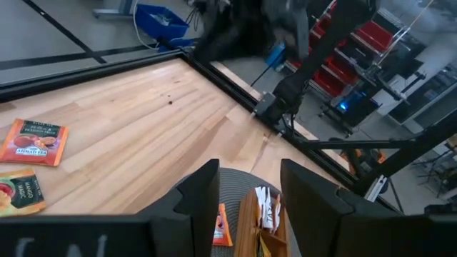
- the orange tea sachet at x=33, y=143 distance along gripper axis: 199 mm
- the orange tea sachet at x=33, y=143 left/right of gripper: left
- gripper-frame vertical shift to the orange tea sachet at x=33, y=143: 72 mm down
